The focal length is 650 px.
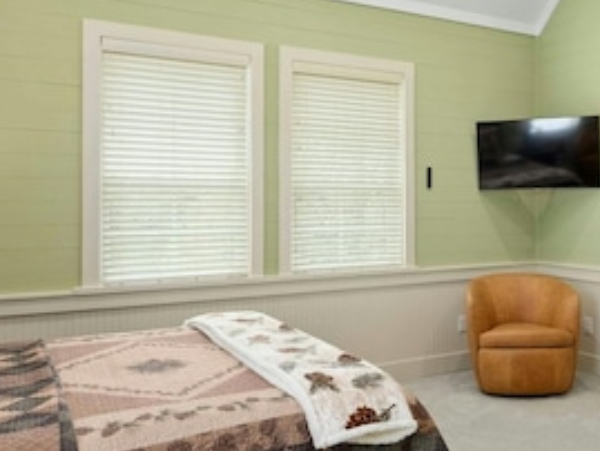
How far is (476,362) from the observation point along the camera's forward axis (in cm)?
448

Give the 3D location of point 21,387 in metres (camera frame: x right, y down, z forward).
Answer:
(-0.98, 0.60, 2.58)

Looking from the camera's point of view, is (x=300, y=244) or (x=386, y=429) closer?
(x=386, y=429)

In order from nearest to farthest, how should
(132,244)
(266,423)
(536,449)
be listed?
(266,423), (536,449), (132,244)

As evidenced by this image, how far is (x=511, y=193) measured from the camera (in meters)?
5.41

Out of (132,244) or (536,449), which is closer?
(536,449)

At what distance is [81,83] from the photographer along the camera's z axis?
13.9 feet

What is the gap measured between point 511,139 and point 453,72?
0.73 m

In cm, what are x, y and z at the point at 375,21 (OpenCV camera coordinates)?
(61, -154, 499)

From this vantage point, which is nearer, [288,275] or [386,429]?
[386,429]

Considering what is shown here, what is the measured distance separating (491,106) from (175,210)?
8.97 ft

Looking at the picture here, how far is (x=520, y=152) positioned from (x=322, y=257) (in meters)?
1.81

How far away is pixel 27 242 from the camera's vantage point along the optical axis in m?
4.13

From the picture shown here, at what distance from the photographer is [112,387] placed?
2543mm

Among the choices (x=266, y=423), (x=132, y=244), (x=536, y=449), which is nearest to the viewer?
(x=266, y=423)

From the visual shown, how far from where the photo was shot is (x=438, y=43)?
5.19 metres

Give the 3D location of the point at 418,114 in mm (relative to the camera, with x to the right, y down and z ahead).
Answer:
(959, -868, 5114)

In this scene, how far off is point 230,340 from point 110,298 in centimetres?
146

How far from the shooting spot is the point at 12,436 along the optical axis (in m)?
1.99

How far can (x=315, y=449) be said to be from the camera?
2113 mm

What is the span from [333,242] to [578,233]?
2.03 meters

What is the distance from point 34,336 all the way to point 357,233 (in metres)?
2.22

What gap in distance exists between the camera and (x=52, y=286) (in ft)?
13.7
